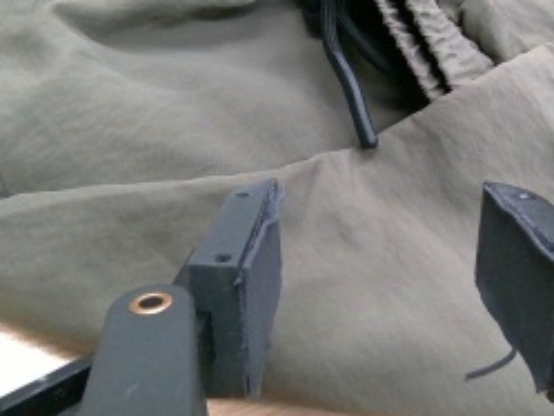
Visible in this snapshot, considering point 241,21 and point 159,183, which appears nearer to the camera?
point 159,183

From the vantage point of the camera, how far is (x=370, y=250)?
13.8 cm

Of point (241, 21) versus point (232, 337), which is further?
point (241, 21)

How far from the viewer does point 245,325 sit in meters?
0.073

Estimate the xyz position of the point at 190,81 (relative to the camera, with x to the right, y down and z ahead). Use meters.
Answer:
(-0.028, -0.042, 0.163)

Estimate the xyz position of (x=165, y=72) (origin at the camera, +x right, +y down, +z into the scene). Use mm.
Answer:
(-36, -44, 162)

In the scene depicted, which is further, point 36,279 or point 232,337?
point 36,279

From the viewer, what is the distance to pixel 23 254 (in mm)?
109

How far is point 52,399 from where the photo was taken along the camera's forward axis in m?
0.066

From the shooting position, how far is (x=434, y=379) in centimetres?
11.5

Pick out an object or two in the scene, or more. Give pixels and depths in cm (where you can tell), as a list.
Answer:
- black drawstring (345, 72)
- cloth (143, 94): 14.9 cm

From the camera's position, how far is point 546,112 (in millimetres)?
159

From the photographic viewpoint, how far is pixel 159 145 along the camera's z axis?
0.462 ft

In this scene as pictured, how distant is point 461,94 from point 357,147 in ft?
0.130

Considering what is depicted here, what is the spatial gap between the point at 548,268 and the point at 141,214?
9.0 centimetres

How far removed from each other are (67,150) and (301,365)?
0.261 ft

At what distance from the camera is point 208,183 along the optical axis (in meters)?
0.132

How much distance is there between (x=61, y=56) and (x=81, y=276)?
7.4 centimetres
